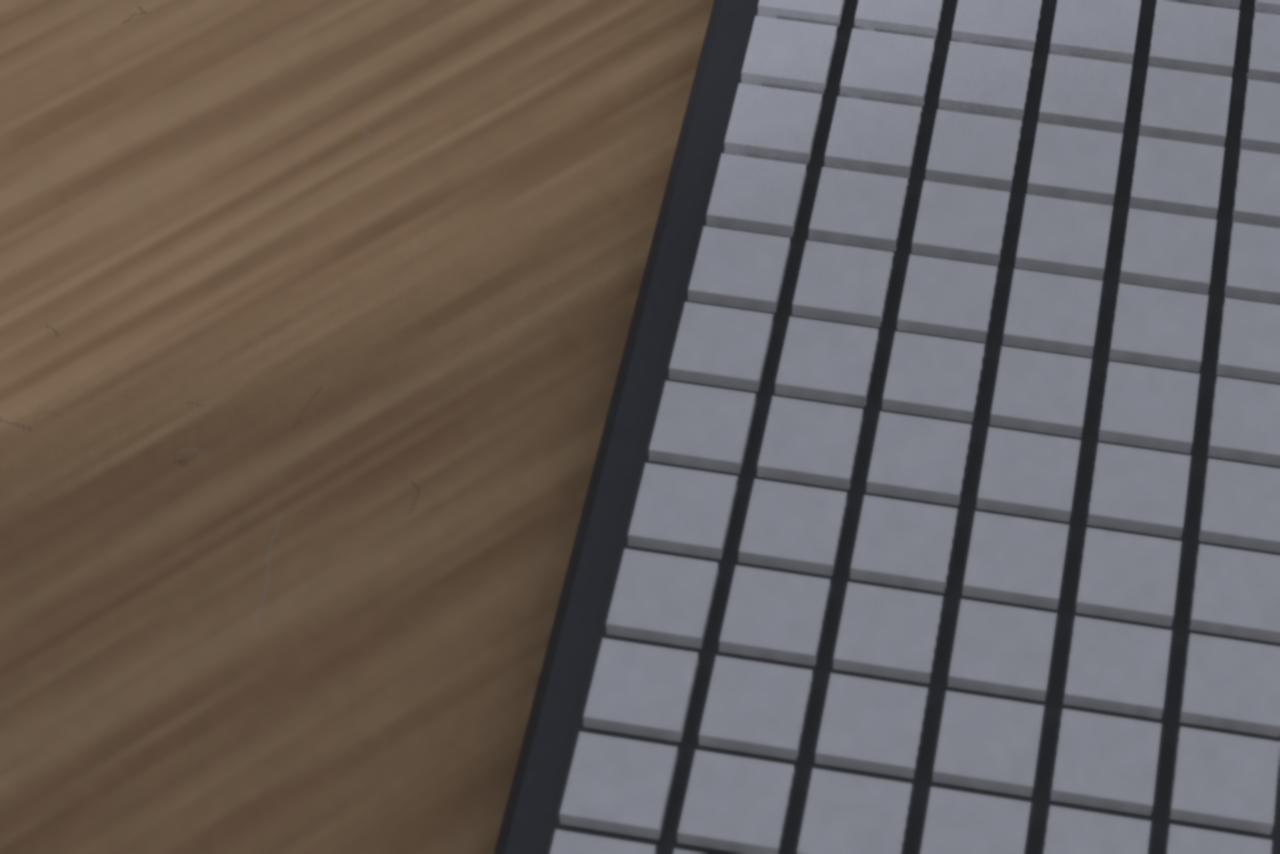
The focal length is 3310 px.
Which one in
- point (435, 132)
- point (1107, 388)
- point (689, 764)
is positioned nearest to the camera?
point (689, 764)

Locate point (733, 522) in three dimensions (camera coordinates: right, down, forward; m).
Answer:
(0.016, 0.016, 0.565)

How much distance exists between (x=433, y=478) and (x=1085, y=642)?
0.122m

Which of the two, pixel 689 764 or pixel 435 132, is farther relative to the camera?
pixel 435 132

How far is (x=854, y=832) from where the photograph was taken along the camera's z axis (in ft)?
1.710

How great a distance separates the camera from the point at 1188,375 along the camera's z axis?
582mm

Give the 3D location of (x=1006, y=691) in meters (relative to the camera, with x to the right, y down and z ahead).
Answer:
(0.060, 0.043, 0.541)

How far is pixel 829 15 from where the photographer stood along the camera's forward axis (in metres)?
0.642

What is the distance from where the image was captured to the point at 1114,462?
1.868 ft

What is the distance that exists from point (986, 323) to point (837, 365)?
2.9 centimetres

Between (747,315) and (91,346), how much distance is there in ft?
0.399

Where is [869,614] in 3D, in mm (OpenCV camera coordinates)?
(38, 31, 549)

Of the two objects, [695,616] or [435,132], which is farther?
[435,132]

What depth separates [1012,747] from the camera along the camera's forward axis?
1.744ft

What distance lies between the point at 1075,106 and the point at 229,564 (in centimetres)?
18.2

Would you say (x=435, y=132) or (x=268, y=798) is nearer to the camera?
(x=268, y=798)

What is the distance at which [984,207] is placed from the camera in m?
0.608

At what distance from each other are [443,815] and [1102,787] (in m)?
0.107

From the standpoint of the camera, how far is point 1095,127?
625 mm

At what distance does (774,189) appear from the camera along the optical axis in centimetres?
61.2

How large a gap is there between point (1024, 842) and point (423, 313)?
0.163m

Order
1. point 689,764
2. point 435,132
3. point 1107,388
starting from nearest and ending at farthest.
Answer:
point 689,764 → point 1107,388 → point 435,132

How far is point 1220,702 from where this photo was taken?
53.7cm
